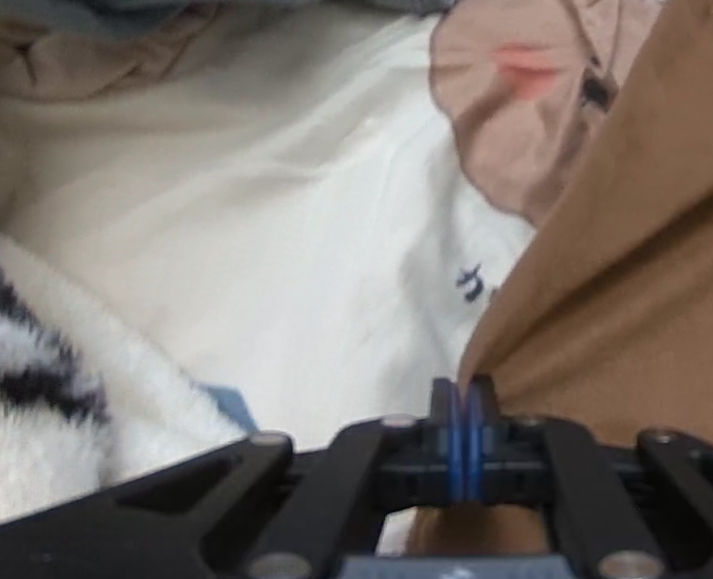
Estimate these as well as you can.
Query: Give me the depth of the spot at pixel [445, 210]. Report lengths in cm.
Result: It's about 25.6 cm away.
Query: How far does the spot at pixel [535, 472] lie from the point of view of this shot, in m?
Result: 0.091 m, roughly.
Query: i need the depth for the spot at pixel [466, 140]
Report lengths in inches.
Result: The depth is 10.4 in.
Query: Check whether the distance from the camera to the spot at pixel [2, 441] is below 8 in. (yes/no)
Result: Yes.
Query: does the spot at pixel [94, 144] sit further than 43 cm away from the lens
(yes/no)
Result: No.
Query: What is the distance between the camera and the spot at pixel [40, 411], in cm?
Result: I'd estimate 15.8 cm.
